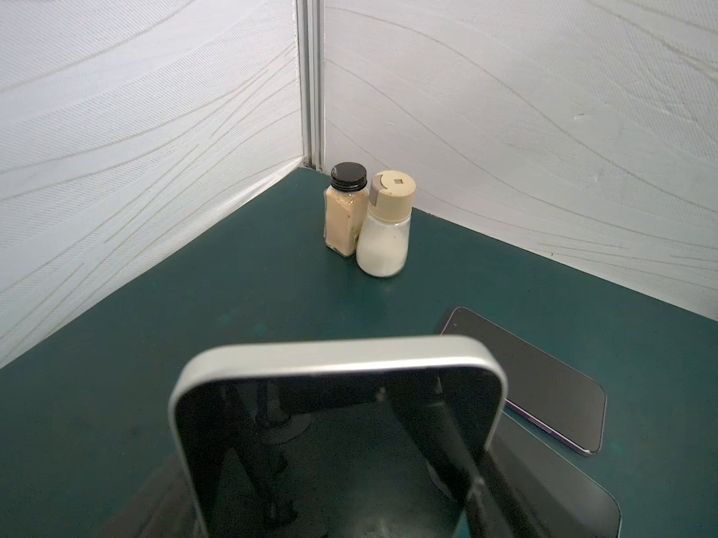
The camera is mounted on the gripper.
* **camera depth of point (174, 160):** 356 mm
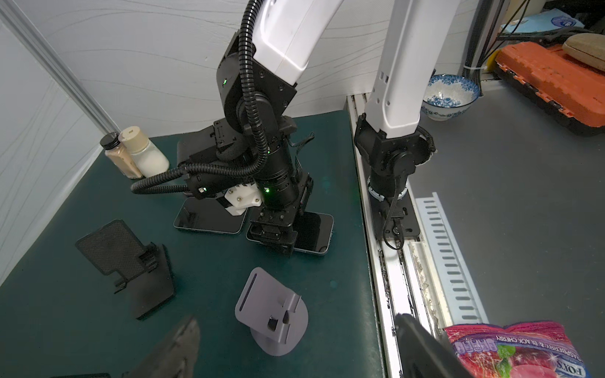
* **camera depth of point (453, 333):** 301 mm
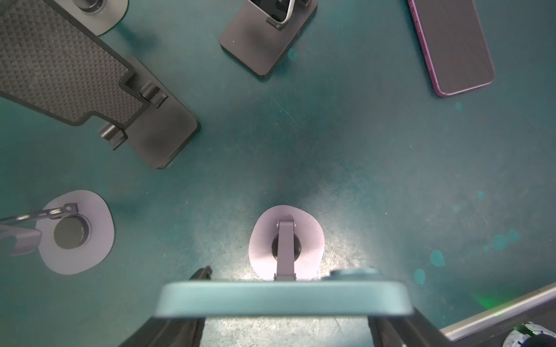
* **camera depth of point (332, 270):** 219 mm
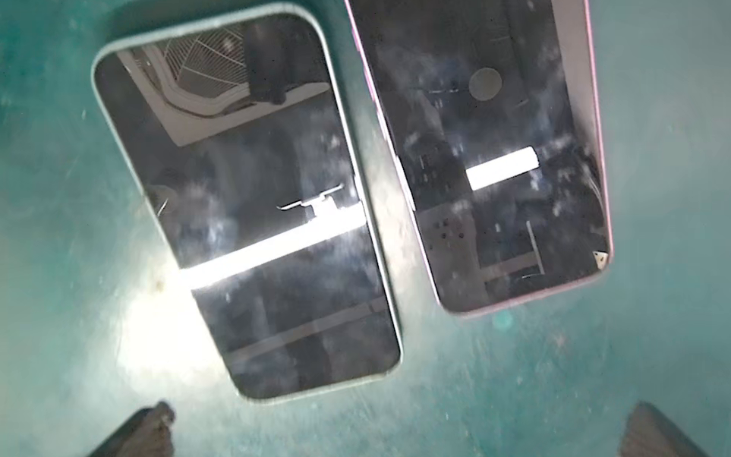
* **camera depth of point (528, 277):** 202 mm
